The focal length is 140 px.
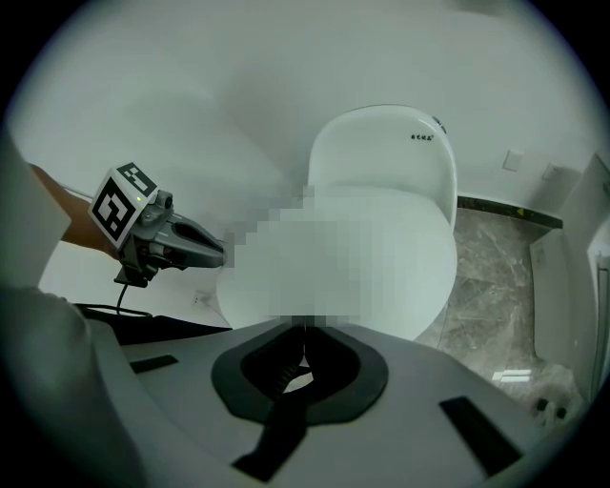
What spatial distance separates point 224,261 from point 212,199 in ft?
1.816

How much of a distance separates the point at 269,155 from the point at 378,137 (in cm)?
71.7

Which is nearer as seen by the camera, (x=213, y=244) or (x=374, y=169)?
(x=213, y=244)

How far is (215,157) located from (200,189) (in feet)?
0.557

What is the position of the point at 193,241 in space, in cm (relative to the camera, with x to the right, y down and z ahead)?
(-15.0, -0.3, 16.4)

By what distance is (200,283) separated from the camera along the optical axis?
0.572 m

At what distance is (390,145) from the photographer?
0.889 feet

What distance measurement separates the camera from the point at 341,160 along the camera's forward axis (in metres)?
0.370

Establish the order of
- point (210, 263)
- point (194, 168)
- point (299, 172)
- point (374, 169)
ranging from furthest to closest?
point (299, 172), point (194, 168), point (374, 169), point (210, 263)

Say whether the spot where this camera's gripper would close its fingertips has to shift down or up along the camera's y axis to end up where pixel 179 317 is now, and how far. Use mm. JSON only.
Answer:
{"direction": "down", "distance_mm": 282}

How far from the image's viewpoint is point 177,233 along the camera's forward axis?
164mm

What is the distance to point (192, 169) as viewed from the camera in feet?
1.564

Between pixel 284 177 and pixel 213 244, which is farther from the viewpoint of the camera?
pixel 284 177

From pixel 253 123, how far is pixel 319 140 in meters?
0.533

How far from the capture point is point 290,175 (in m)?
0.935

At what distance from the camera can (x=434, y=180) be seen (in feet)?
0.819

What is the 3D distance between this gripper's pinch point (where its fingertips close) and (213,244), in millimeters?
162

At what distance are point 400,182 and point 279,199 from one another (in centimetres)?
75.0

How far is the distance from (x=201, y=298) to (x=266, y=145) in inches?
35.42

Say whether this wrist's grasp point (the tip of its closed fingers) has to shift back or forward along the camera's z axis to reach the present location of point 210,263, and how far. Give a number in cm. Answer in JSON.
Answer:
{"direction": "forward", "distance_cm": 6.8}

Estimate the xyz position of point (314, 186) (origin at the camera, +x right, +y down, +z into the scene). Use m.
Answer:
(0.025, -0.192, 0.460)

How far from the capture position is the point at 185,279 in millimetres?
513

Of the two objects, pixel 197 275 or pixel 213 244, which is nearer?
pixel 213 244

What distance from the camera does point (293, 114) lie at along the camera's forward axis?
0.522 meters

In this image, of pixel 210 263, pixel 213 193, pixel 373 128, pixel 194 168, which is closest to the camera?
pixel 210 263

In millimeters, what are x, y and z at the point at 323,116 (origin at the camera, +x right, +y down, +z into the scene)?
(72, -542, 493)

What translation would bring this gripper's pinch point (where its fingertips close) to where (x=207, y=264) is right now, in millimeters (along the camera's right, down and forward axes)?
(-128, -25, 66)
